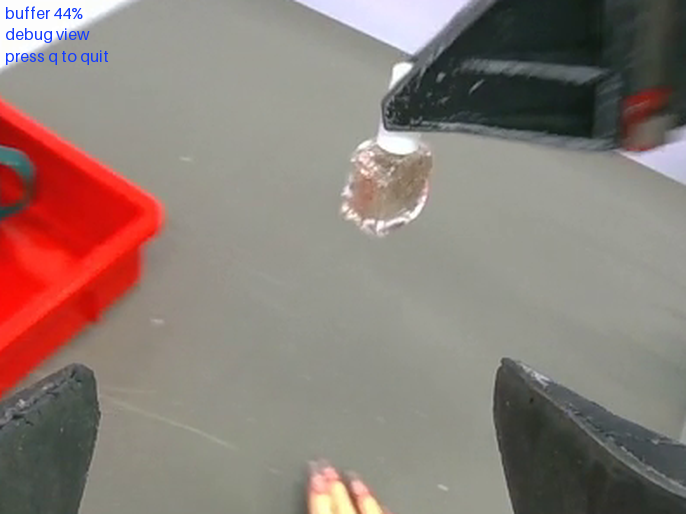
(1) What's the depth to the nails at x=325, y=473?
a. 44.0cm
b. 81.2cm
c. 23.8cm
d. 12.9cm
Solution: a
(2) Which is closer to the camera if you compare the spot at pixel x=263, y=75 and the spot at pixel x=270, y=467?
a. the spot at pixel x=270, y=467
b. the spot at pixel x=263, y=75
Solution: a
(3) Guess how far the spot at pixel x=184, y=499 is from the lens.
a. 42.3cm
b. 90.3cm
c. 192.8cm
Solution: a
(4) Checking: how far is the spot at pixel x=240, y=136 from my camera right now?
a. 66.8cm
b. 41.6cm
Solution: a
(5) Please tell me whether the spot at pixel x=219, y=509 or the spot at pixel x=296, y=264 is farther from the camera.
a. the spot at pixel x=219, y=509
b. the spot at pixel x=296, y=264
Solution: b
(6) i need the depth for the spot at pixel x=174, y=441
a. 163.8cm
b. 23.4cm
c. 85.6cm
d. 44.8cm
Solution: d
